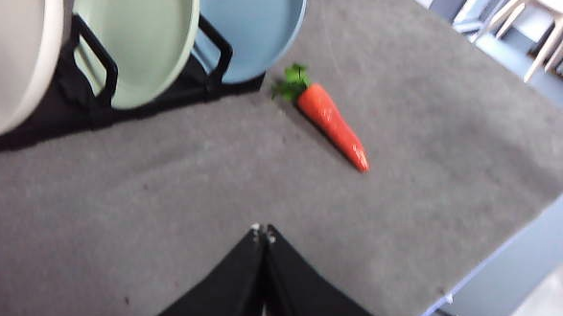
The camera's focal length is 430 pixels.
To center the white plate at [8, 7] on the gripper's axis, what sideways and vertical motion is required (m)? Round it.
0.24 m left, then 0.06 m up
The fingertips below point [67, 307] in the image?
no
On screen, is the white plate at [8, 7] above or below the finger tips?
above
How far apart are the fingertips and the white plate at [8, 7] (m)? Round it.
around 0.40 m
